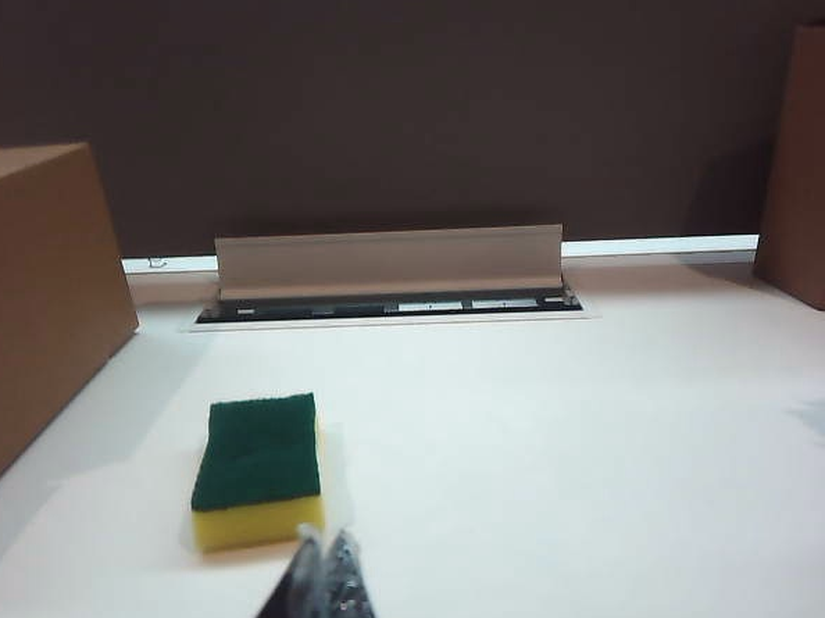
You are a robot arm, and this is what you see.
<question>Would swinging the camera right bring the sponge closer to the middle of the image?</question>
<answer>no</answer>
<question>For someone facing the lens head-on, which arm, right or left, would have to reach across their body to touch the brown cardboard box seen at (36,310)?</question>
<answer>left</answer>
